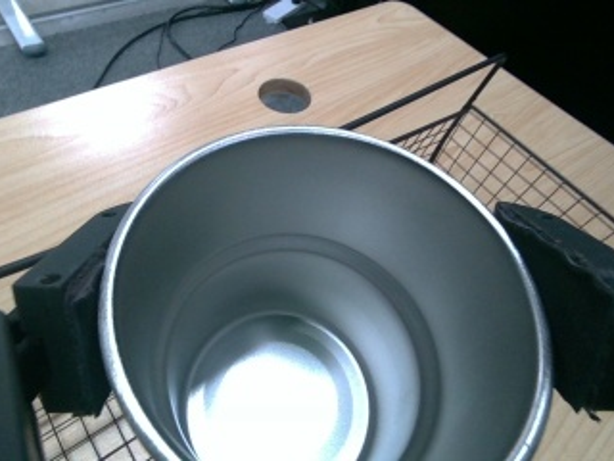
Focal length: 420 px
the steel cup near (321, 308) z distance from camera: 115 millimetres
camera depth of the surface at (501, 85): 455 millimetres
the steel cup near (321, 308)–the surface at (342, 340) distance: 11 millimetres
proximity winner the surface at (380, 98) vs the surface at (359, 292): the surface at (359, 292)
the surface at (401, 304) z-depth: 103 millimetres
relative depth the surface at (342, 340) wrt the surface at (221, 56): -287 millimetres
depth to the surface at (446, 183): 90 millimetres
